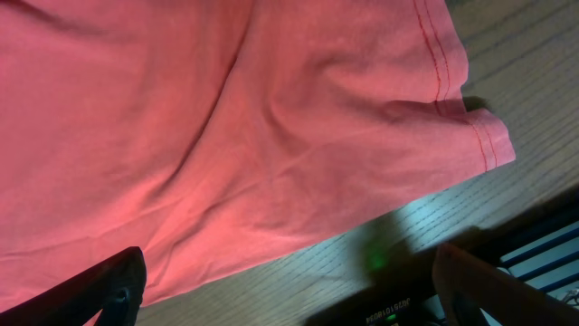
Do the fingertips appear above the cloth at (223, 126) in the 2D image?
no
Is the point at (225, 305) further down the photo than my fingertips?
yes
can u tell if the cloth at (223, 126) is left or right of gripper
left
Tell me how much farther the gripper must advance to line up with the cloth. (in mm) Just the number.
151
